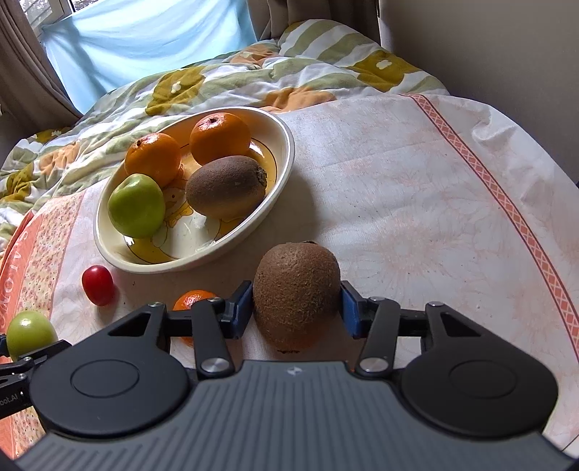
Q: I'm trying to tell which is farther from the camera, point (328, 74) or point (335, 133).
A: point (328, 74)
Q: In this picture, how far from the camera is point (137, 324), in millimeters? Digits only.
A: 75
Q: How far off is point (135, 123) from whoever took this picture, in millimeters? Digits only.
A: 788
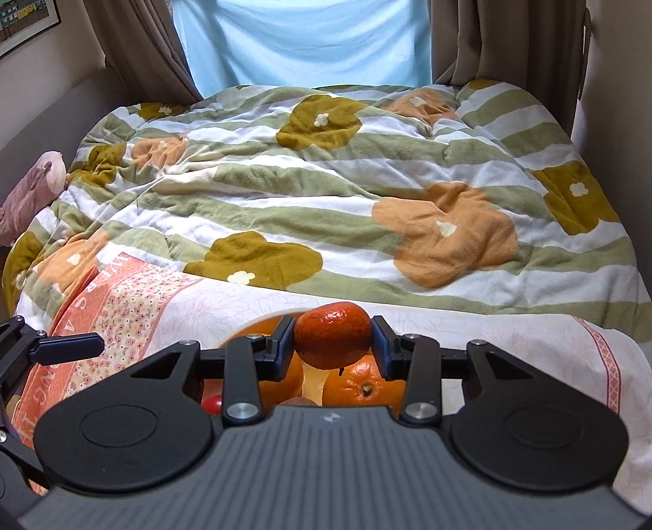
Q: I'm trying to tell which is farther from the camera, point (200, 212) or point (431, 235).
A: point (200, 212)
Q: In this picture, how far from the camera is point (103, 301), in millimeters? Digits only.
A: 319
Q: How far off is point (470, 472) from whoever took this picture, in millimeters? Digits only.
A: 38
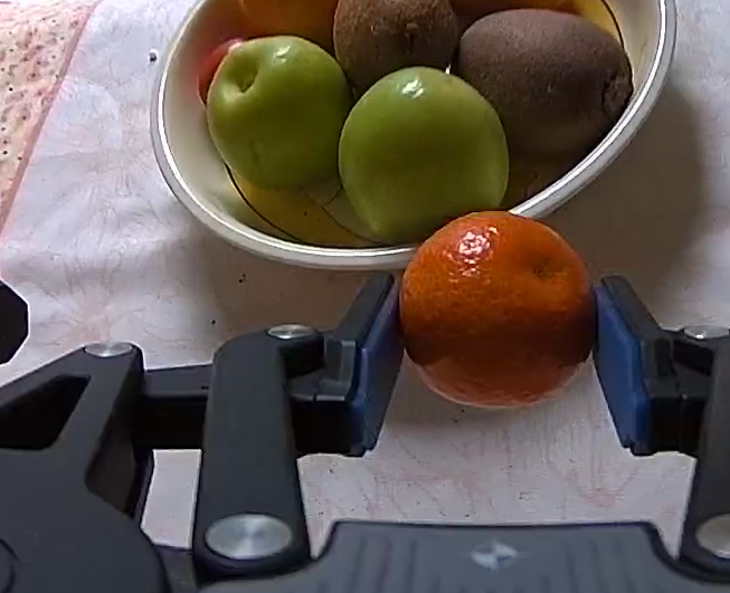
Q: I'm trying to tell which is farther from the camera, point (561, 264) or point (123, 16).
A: point (123, 16)
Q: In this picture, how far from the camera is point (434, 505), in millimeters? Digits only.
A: 245
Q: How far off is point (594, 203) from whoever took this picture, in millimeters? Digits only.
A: 278
